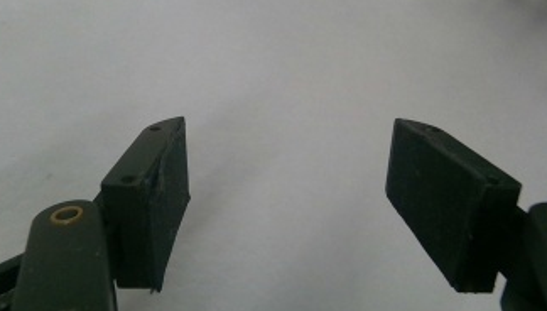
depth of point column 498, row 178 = 7.4 cm
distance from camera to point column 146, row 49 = 15.5 cm
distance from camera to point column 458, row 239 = 7.9 cm
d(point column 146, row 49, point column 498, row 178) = 13.8 cm
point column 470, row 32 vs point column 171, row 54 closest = point column 171, row 54
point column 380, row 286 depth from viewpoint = 15.8 cm
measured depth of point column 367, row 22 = 21.2 cm
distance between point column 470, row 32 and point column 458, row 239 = 21.2 cm
